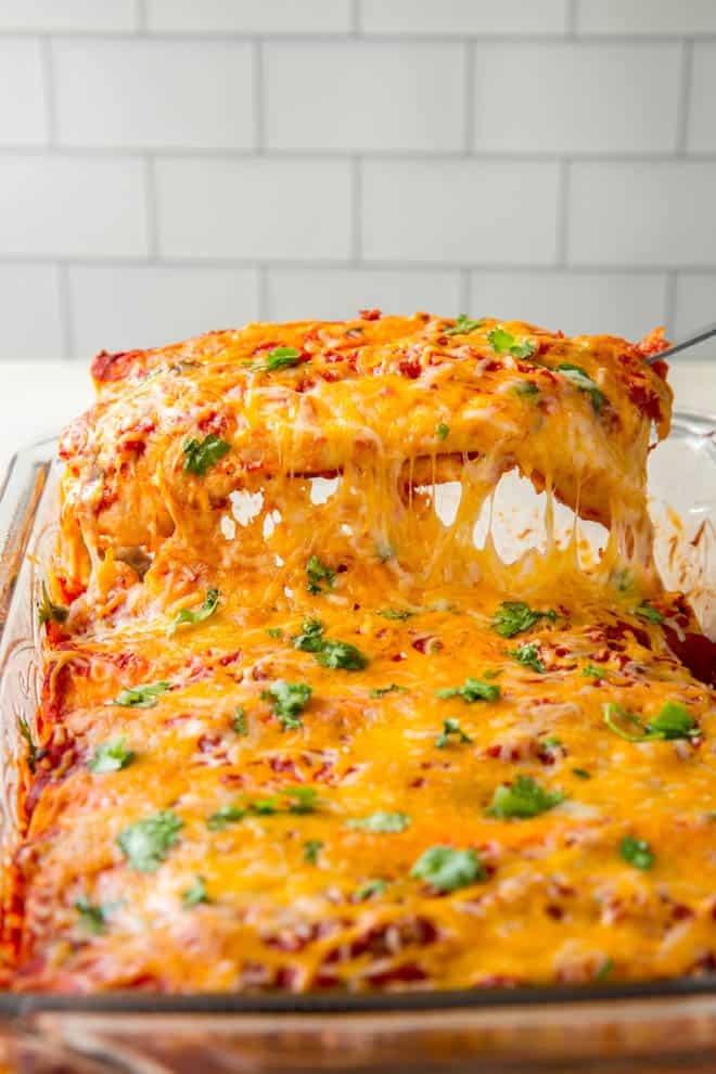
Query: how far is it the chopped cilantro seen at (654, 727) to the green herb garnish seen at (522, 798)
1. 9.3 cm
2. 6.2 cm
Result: 2. 6.2 cm
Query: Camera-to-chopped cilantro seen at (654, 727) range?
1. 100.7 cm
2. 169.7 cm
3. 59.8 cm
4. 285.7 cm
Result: 3. 59.8 cm
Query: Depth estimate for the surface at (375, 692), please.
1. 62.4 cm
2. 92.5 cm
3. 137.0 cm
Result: 1. 62.4 cm
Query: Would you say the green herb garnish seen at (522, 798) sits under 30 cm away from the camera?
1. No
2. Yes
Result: 1. No
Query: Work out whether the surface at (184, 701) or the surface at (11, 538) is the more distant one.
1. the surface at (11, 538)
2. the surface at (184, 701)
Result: 1. the surface at (11, 538)
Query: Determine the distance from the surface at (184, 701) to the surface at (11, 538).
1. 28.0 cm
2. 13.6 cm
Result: 2. 13.6 cm
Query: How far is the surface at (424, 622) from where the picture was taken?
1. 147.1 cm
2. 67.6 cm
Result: 2. 67.6 cm
